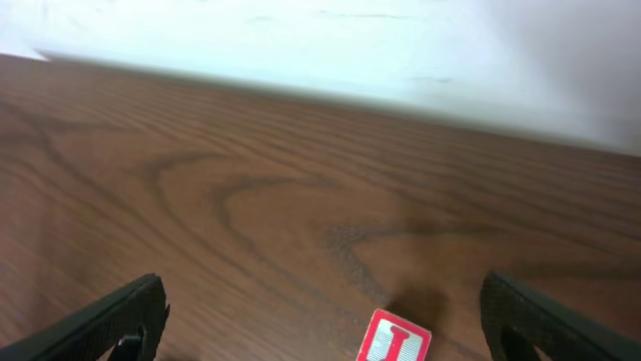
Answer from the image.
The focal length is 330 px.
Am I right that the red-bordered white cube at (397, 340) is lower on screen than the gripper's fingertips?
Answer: Yep
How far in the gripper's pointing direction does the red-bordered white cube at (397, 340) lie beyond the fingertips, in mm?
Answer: 43 mm
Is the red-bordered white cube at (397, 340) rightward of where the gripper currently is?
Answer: Yep
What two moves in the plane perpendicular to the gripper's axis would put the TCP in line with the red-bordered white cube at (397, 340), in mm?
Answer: Right: 40 mm, down: 71 mm
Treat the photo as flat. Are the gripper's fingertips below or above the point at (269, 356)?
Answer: Above
